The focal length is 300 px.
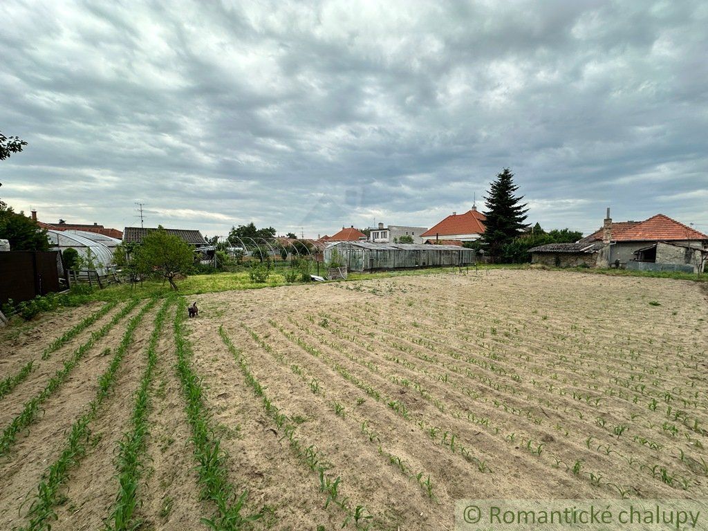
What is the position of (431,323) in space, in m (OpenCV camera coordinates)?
(2.16, 1.61, 8.32)

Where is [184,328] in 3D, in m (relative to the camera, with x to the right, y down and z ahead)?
(-4.61, 1.70, 8.08)

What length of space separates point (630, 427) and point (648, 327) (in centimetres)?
614

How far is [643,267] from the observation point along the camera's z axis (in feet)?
77.2

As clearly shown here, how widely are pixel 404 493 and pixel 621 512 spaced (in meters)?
1.78

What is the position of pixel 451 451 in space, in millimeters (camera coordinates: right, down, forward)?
(1036, 1974, 3152)

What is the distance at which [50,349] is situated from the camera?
663cm

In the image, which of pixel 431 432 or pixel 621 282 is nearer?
pixel 431 432

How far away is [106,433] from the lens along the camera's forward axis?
3.64 m

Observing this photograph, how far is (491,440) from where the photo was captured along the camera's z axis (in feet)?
10.9

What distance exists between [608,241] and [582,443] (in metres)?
31.3

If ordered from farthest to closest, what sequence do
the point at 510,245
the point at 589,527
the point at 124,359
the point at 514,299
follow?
the point at 510,245 > the point at 514,299 > the point at 124,359 > the point at 589,527

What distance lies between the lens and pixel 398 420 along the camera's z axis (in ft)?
12.2

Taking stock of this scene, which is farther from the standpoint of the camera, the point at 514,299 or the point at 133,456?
the point at 514,299

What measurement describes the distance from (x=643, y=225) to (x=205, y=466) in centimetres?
3655

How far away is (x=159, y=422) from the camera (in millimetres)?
3816

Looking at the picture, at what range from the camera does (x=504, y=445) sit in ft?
10.6

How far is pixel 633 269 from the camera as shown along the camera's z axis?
24.1 meters

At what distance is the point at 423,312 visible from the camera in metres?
9.61

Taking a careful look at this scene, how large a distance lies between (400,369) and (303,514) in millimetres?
3048

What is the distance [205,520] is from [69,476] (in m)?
1.86

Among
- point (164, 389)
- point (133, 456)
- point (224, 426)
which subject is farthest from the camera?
point (164, 389)

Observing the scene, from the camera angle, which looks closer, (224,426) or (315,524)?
(315,524)
